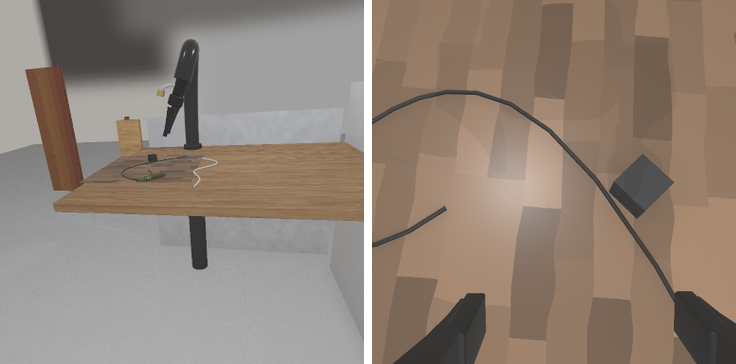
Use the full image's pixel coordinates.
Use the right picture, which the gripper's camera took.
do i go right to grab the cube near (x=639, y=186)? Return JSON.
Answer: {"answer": true}
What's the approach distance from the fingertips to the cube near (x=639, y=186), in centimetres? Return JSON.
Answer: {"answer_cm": 10.8}
